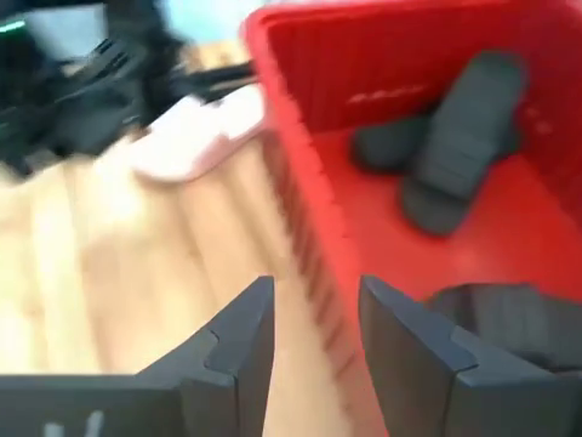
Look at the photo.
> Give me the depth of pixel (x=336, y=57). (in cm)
51.9
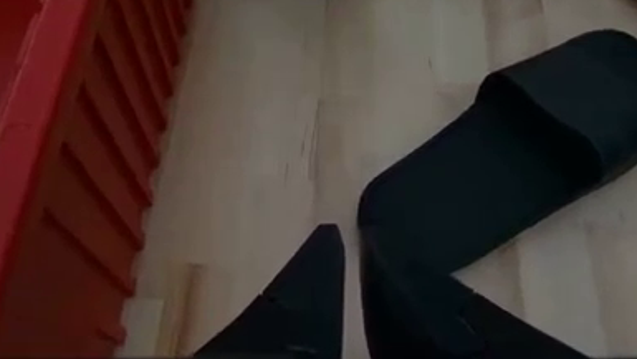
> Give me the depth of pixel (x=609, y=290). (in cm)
33.9
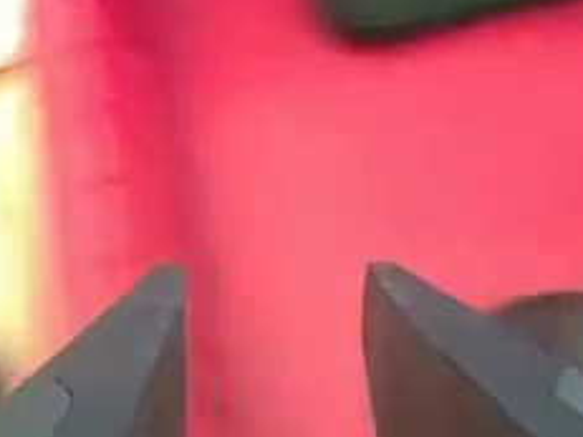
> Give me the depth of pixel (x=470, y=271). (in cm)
47.1
